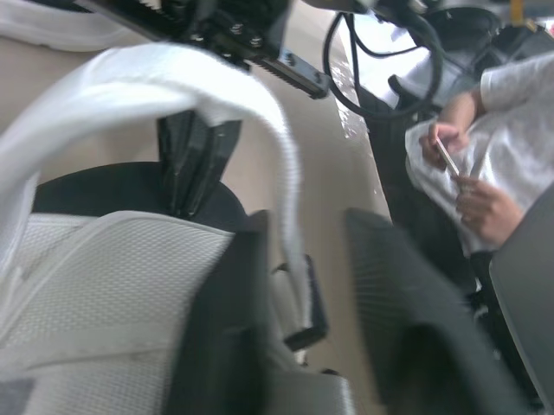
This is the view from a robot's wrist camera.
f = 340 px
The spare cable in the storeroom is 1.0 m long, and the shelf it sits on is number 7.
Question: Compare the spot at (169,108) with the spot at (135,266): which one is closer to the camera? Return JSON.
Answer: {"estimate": "spot at (169,108)"}

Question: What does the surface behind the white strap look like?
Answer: Smooth, beige and slightly shiny

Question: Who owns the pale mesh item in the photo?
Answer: I can't tell from the photo who owns it.

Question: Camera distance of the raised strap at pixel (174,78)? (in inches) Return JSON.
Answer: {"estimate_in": 2.6}

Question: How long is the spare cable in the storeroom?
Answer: The spare cable is 1.0 m long.

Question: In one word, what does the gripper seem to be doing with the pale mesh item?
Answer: Grasping

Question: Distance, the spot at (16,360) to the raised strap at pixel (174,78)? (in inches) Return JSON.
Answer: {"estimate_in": 3.0}

